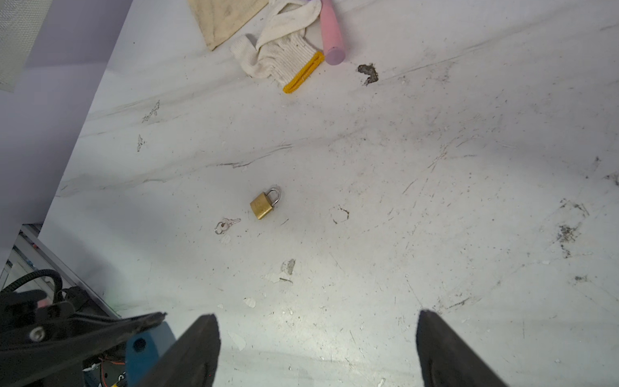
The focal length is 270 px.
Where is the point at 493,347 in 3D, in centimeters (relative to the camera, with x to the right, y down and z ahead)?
(17.2, 13.3, 26.0)

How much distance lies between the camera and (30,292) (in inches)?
6.20

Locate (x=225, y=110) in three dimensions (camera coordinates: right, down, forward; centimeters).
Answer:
(-12.7, -11.9, 40.9)

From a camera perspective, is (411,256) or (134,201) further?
(134,201)

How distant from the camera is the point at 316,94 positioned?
355 mm

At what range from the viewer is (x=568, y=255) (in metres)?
0.245

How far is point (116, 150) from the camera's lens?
491 mm

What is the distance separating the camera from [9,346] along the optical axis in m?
0.126

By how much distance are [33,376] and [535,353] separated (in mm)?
343

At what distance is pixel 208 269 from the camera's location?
1.271ft

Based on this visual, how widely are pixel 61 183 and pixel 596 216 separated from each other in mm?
799

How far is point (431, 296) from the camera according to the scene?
28.3cm

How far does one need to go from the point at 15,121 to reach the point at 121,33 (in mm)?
237

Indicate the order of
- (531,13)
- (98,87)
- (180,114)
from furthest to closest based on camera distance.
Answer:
(98,87) > (180,114) > (531,13)

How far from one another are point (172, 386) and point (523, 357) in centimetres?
30.4

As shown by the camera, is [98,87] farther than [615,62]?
Yes

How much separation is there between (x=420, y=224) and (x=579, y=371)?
0.165 m

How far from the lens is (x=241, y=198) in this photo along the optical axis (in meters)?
0.380

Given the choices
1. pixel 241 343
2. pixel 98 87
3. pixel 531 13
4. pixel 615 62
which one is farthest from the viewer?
pixel 98 87

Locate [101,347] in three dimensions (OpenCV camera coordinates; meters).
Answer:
(-0.091, 0.063, 0.126)

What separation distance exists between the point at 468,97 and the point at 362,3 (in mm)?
182

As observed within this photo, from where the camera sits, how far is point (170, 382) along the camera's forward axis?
7.0 cm

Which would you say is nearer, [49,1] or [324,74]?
[324,74]
